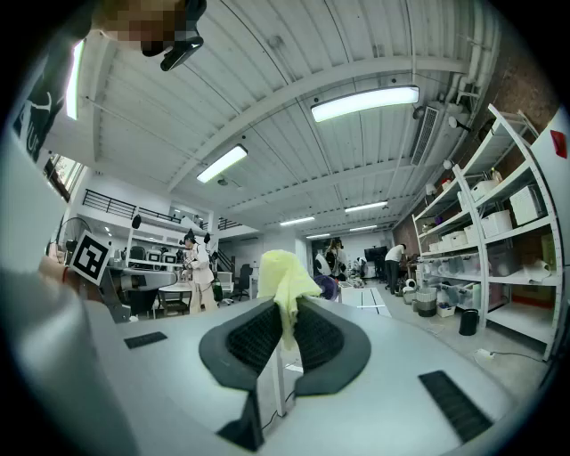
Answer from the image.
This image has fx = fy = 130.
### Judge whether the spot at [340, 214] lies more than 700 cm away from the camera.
no

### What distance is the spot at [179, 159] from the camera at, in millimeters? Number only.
2059

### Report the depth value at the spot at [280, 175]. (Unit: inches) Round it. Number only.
113

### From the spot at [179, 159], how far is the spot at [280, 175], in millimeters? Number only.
2135

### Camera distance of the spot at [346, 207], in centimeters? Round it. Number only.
445

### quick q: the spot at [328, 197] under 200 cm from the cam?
no

